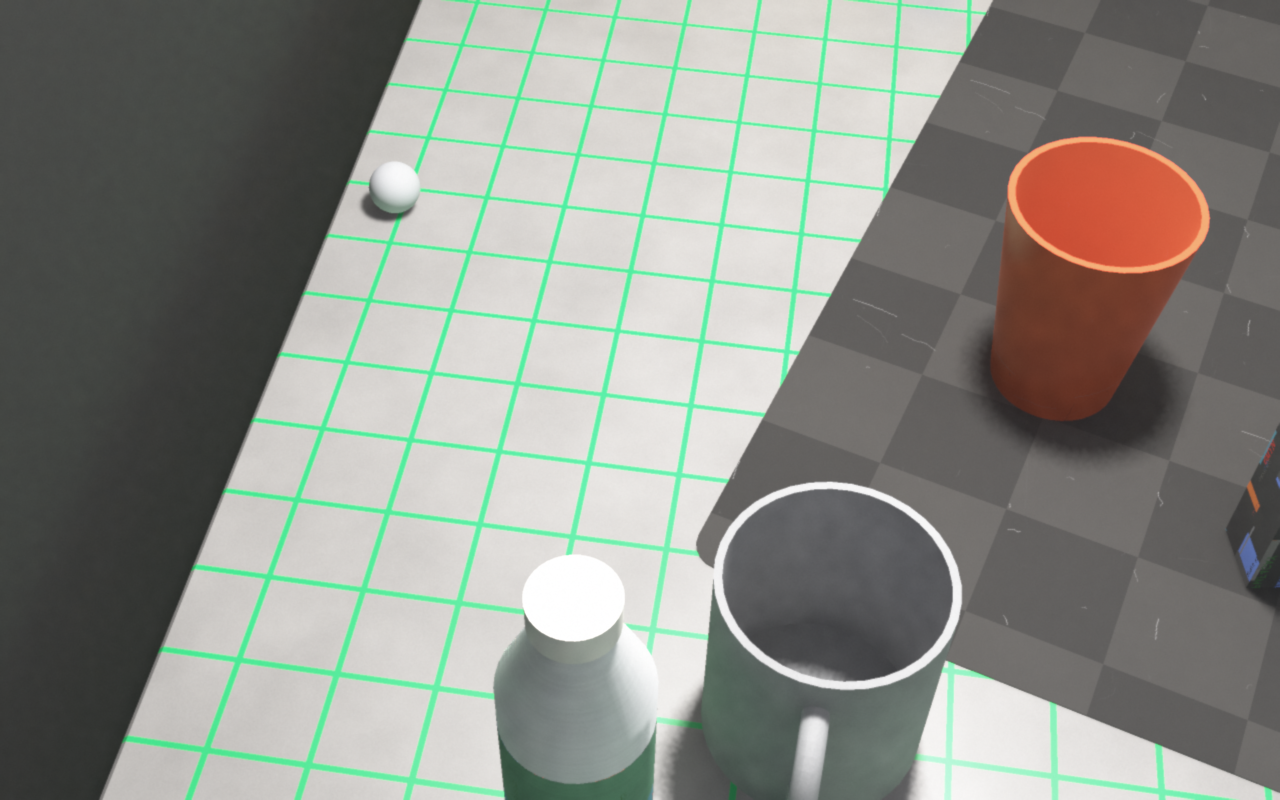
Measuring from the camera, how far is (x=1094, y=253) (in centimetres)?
73.2

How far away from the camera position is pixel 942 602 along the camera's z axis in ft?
1.889

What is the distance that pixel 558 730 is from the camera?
48.7cm

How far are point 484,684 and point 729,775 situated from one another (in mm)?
105

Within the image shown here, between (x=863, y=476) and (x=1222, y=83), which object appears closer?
(x=863, y=476)

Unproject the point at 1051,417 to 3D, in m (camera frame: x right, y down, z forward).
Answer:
(0.189, 0.008, 0.732)

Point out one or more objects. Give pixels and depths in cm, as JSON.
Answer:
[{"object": "cup", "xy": [1076, 303], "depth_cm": 66.4}, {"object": "bottle", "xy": [576, 692], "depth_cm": 48.0}]

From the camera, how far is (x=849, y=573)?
62.4cm

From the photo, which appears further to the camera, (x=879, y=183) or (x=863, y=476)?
(x=879, y=183)

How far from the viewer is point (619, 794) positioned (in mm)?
519

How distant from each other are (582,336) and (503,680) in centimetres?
29.0

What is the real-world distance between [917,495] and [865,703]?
181 millimetres

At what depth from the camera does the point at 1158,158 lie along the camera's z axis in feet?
2.256

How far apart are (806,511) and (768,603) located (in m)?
0.059

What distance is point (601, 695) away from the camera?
483 millimetres

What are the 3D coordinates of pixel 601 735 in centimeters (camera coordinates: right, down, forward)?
(-1.2, 10.3, 49.0)

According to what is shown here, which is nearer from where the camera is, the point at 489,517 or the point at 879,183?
the point at 489,517

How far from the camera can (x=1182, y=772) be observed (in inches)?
24.40
